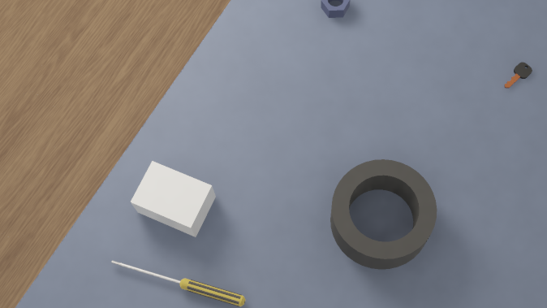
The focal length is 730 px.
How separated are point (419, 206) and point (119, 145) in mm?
1032

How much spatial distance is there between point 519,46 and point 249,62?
337 mm

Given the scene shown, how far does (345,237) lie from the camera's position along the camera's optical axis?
2.578 ft

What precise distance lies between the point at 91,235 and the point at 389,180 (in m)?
0.35

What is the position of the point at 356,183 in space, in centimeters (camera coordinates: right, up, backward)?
(9.2, -3.2, -80.9)

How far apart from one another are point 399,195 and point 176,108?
29.2 centimetres

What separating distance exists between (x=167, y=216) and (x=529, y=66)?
475 mm

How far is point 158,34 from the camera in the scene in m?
1.79

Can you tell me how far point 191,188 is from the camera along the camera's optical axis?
0.82 metres

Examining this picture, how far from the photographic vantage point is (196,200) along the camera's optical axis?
2.687ft

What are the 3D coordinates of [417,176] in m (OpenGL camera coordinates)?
(0.159, -0.025, -0.808)

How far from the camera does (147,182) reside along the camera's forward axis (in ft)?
2.72

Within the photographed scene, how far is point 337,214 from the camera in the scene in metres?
0.80

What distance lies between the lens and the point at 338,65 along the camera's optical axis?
919mm

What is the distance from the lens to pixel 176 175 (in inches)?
32.73

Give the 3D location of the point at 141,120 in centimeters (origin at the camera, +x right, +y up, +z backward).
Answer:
(-30.8, 7.8, -170.9)

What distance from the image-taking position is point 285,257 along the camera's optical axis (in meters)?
0.83

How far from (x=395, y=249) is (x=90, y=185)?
3.384ft
